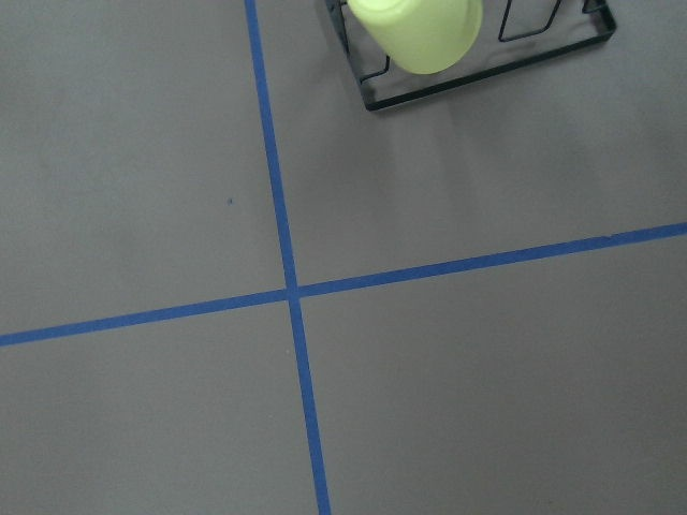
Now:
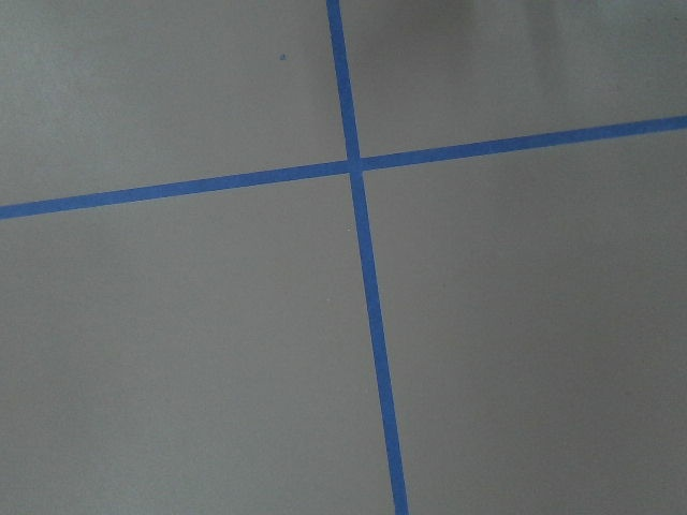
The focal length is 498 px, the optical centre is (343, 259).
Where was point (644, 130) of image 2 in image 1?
[550, 253]
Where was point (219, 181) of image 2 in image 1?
[176, 311]
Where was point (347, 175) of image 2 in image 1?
[286, 301]
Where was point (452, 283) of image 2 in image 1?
[381, 398]
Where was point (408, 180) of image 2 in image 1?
[339, 305]
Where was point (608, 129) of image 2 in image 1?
[516, 253]
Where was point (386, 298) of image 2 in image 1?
[323, 413]
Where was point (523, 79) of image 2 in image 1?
[438, 212]
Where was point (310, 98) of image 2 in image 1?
[254, 235]
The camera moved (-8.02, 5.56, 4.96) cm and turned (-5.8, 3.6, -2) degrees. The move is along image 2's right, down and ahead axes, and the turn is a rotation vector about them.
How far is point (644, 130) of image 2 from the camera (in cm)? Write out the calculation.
Match in image 1: (550, 253)
Lens distortion: small
Corrected for the turn = (550, 253) rotated by (5.8, -3.6, 2) degrees = (516, 210)
Disparity in x = 516 − 644 = -128 px
Pixels from centre = 516 − 343 = 173 px
Depth = (focal length × move right − pixels from centre × move ahead) / disparity = (498 × (-8.02) − 173 × 4.96) / (-128) = (-3993.96 − 858.08) / (-128) = -4852.04 / (-128) = 37.9 cm
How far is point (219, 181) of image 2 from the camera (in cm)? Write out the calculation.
Match in image 1: (176, 311)
Lens distortion: small
Corrected for the turn = (176, 311) rotated by (5.8, -3.6, 2) degrees = (140, 255)
Disparity in x = 140 − 219 = -79 px
Pixels from centre = 140 − 343 = -203 px
Depth = (focal length × move right − pixels from centre × move ahead) / disparity = (498 × (-8.02) − (-203) × 4.96) / (-79) = (-3993.96 − (-1006.88)) / (-79) = -2987.08 / (-79) = 37.8 cm
